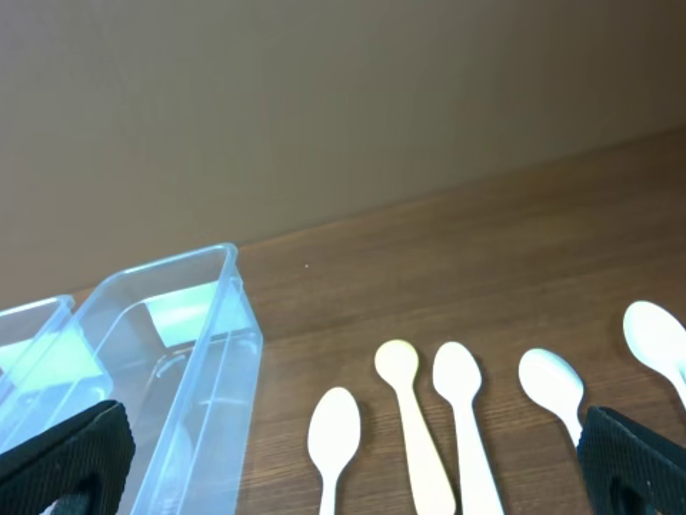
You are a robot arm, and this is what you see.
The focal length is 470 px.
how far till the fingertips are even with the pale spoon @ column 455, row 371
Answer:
About 19.8 centimeters along the axis.
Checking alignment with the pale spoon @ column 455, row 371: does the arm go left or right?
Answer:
right
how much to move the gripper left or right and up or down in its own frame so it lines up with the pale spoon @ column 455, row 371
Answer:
Go 7.1 centimeters right and 14.3 centimeters down.
